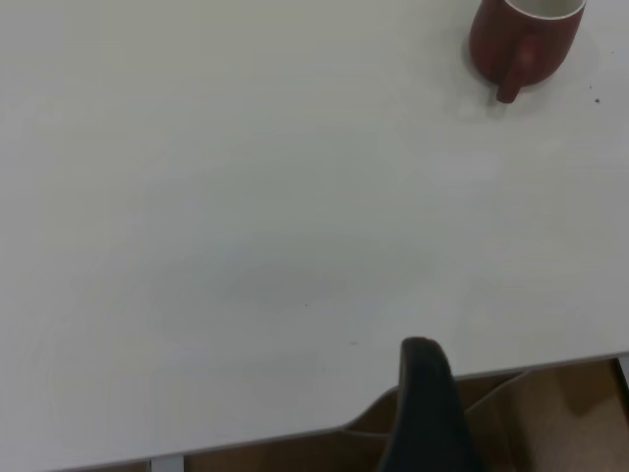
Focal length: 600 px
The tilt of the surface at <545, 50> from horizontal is 87°.
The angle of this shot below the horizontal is 64°.
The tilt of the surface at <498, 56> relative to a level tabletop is 88°.
